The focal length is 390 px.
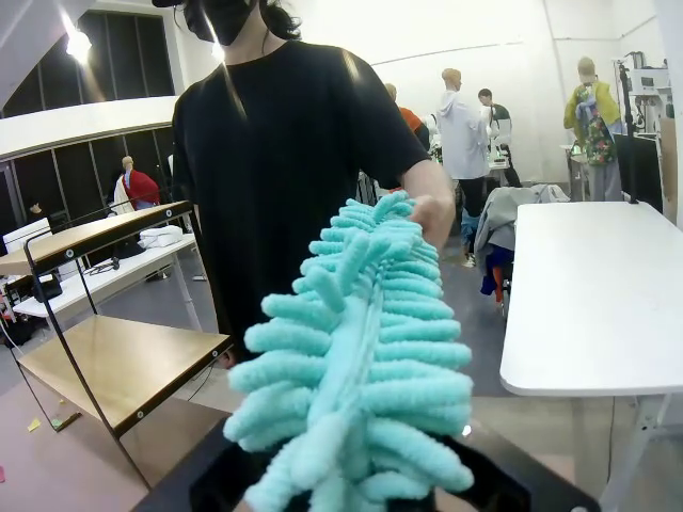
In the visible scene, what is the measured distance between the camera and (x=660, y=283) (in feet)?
2.08

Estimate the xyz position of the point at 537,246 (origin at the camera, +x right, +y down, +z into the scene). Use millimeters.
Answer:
(543, -59, 974)

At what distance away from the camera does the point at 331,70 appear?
0.58 m

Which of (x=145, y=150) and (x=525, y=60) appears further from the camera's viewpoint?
(x=145, y=150)

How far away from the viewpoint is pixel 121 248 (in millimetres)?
2174

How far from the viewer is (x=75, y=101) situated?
4826mm

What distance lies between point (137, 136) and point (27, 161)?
86.20 inches

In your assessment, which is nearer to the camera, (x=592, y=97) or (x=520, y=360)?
(x=520, y=360)

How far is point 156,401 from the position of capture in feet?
1.20

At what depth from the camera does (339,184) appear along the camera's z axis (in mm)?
636

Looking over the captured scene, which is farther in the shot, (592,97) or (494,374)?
(592,97)

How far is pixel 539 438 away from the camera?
49.34 inches

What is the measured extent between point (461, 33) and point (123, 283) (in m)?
5.34

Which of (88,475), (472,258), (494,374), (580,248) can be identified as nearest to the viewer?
(88,475)

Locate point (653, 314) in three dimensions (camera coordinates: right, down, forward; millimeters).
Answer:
(589, 87, 552)

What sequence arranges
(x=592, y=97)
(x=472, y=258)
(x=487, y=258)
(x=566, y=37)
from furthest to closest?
1. (x=566, y=37)
2. (x=472, y=258)
3. (x=592, y=97)
4. (x=487, y=258)

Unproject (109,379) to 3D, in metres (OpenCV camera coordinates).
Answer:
(-0.295, 0.141, 0.411)

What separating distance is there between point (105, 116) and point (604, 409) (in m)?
7.39

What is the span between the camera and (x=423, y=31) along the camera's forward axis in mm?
4731

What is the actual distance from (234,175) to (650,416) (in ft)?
2.82

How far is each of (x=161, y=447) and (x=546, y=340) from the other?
0.65 meters

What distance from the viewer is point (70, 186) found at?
5.66m

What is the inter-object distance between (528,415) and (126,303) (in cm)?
396.8
